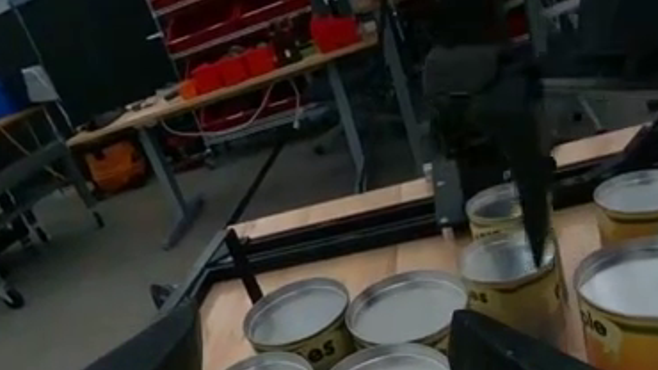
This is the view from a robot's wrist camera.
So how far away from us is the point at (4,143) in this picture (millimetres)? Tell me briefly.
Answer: Along the camera's viewing axis, the point at (4,143) is 3721 mm out.
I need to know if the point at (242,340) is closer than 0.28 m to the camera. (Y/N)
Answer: N
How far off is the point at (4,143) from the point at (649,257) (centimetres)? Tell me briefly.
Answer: Measured point to point, the point at (649,257) and the point at (4,143) are 416 cm apart.
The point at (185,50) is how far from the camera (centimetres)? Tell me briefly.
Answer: In camera coordinates, the point at (185,50) has a depth of 361 cm.
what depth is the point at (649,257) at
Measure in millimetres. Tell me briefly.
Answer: The camera is separated from the point at (649,257) by 275 mm.
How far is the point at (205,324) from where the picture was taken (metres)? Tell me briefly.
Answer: The depth of the point at (205,324) is 0.64 m.
